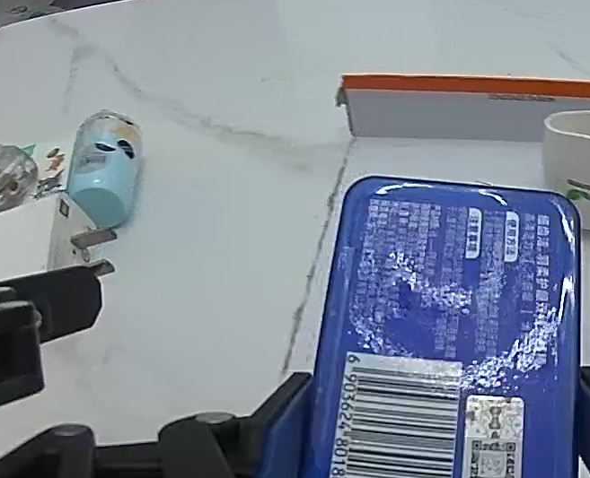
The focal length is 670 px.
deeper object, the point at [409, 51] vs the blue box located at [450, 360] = point at [409, 51]
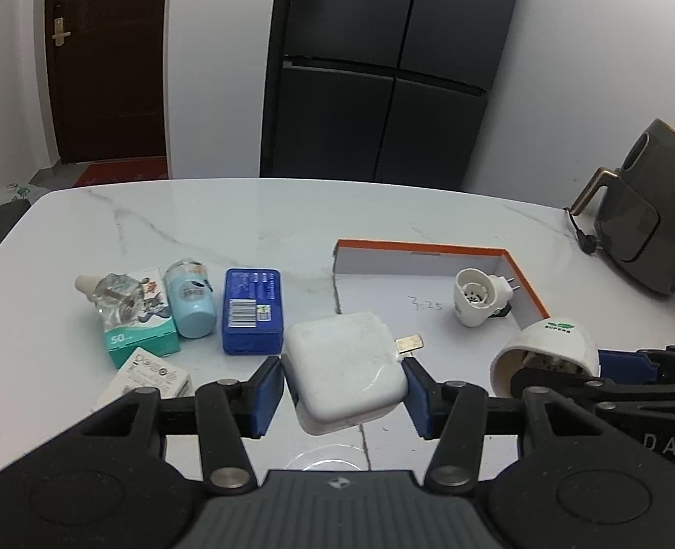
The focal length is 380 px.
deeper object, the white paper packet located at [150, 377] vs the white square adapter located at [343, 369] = white paper packet
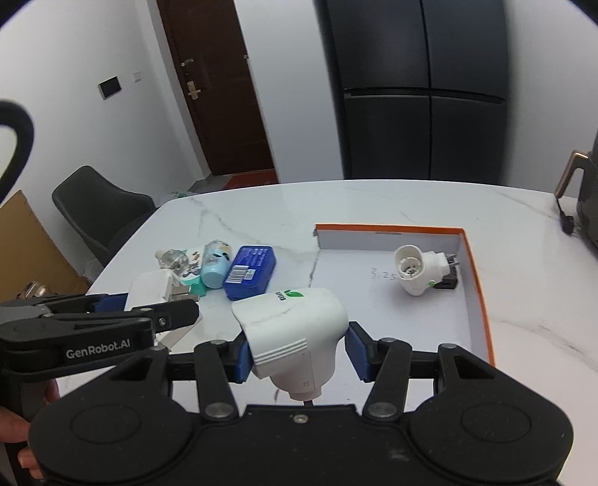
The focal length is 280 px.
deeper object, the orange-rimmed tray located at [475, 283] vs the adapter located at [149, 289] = orange-rimmed tray
